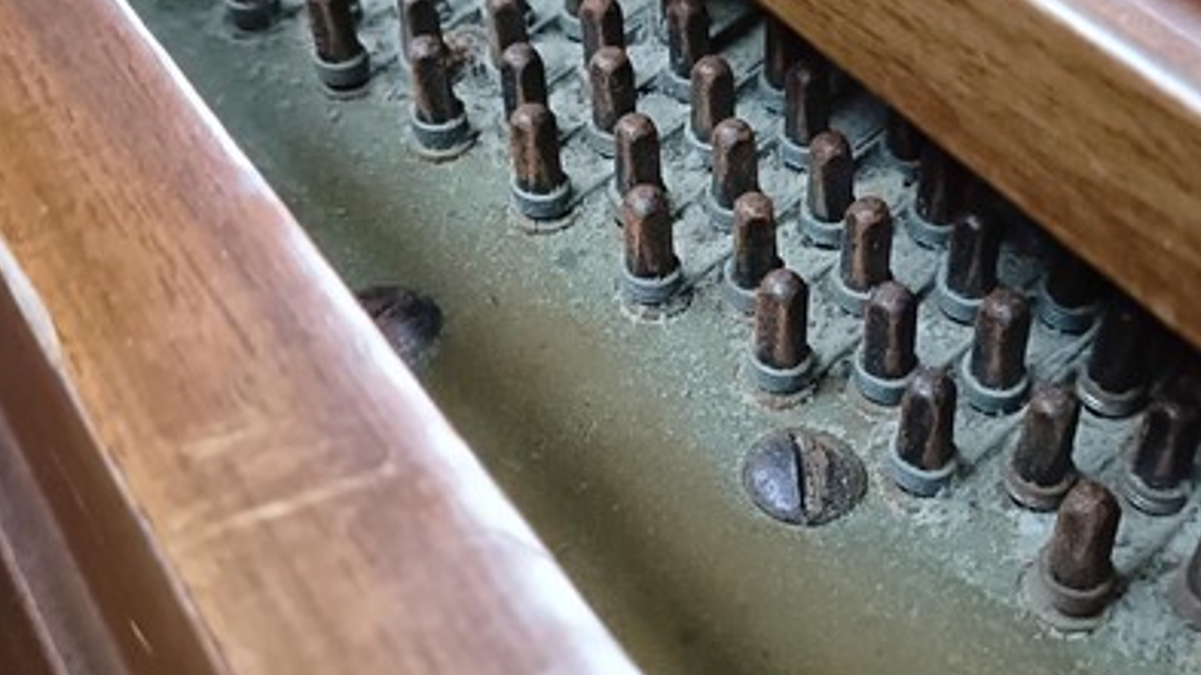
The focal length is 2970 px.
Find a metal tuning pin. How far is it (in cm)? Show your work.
Pixel: (1077, 560)
Edges: (1061, 627), (1095, 484)
Apparent size = √((1095 − 1061)² + (627 − 484)²) = 147 px
Actual size ≈ 2.4 cm
Distance = focal length × actual size ÷ apparent size = 2970 × 2.4 ÷ 147 = 48.5 cm
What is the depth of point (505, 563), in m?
0.39
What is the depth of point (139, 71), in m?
0.47
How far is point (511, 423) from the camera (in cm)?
52.8
